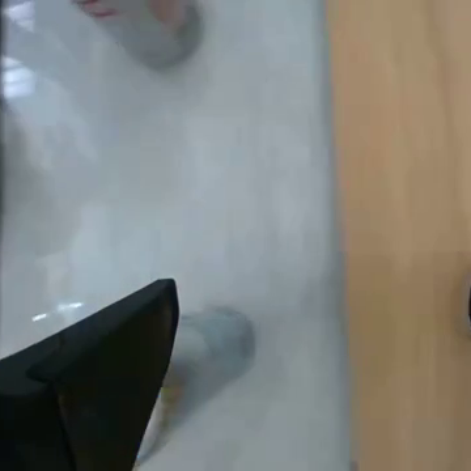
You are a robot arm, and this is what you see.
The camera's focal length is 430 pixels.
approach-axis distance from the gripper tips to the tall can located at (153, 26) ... 204mm
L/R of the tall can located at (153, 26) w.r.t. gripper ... Left
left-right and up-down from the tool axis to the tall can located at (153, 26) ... Left by 96mm / up by 86mm
